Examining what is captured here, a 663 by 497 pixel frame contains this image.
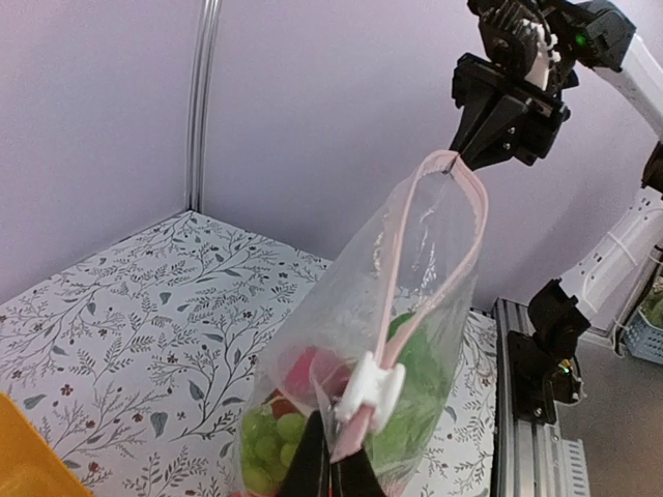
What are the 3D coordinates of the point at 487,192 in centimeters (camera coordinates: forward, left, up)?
(59.6, -28.9, 9.6)

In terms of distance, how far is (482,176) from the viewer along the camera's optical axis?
0.590m

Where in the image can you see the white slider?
(372, 388)

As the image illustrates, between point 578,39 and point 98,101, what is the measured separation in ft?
2.222

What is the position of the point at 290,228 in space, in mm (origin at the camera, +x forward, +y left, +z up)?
(765, 83, 35)

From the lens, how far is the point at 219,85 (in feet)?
2.298

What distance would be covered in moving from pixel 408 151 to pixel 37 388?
0.680m

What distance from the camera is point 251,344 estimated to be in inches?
17.83

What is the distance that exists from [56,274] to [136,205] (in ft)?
0.759

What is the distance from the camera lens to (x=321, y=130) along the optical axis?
2.174ft

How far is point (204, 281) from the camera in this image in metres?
0.557

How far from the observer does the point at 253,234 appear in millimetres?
732

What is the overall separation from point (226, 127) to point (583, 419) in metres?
0.869

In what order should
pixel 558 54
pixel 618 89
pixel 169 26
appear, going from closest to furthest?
1. pixel 558 54
2. pixel 618 89
3. pixel 169 26

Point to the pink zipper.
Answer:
(440, 243)

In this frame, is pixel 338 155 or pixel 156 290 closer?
pixel 156 290

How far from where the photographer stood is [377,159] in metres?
0.647

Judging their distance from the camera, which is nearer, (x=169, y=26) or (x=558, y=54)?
(x=558, y=54)

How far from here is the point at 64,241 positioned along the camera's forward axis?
0.502 metres
